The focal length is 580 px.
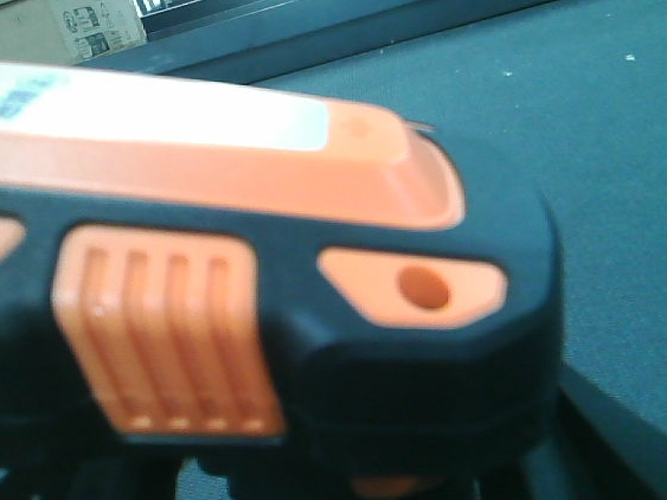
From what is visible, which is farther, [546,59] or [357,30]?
[357,30]

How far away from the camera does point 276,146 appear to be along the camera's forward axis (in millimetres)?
79

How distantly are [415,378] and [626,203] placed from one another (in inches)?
12.38

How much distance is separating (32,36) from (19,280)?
804 millimetres

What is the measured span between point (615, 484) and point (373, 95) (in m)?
0.527

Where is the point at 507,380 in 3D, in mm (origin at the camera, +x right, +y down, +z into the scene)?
(18, 14, 62)

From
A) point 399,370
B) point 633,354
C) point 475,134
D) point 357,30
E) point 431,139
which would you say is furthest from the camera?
point 357,30

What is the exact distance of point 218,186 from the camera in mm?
72

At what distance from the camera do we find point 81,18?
792 millimetres

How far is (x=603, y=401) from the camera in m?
0.084

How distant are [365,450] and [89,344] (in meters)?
0.033

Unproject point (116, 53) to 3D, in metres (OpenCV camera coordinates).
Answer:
(-0.261, -0.237, 0.698)

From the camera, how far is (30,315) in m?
0.058

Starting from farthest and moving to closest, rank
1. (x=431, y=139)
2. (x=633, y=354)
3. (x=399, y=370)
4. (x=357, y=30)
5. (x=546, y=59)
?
(x=357, y=30)
(x=546, y=59)
(x=633, y=354)
(x=431, y=139)
(x=399, y=370)

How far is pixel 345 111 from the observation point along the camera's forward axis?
0.091m

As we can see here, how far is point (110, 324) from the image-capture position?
0.061 meters

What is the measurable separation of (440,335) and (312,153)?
0.031m

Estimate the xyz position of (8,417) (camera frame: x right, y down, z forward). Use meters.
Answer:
(-0.035, 0.018, 0.065)

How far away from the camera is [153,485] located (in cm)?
8.9

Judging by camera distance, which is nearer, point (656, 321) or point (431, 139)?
point (431, 139)

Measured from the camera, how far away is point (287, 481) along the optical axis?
7.9cm

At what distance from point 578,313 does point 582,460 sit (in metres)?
0.212

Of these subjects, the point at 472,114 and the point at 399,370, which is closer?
the point at 399,370
